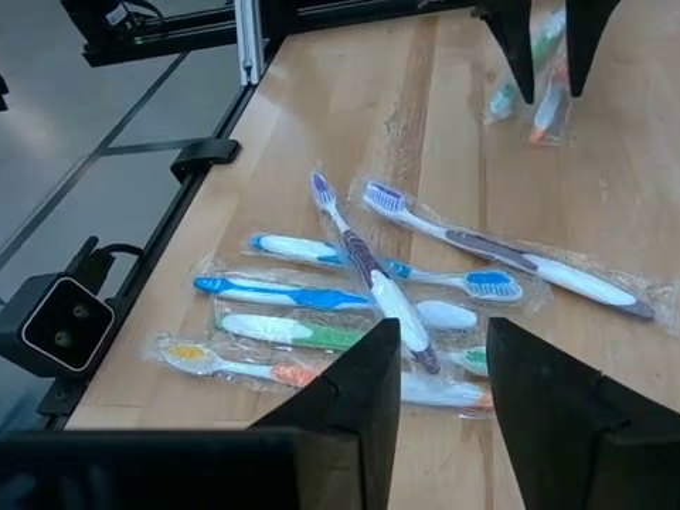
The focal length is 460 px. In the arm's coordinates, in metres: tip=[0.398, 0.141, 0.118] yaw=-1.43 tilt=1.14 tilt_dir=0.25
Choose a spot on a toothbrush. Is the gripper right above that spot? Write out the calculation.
Toothbrush: at (384, 199)
Spot straight below the gripper: (487, 489)
Error right in the picture ≈ -0.043 m
Error up in the picture ≈ 0.175 m
Picture right, in the arm's axes = (cos(yaw), sin(yaw)) = (cos(-1.43), sin(-1.43)) = (0.140, -0.990)
Picture up, in the arm's axes = (-sin(yaw), cos(yaw)) = (0.990, 0.140)
Move = error right × picture right + error up × picture up = -0.043 × (0.140, -0.990) + 0.175 × (0.990, 0.140) = (0.167, 0.067) m
Goal = tip + move = (0.398, 0.141) + (0.167, 0.067) = (0.565, 0.208) m
Distance to move = √(0.167² + 0.067²) = 0.180 m
Lined up (within 0.02 m)? 0.180 ≥ 0.02, so no
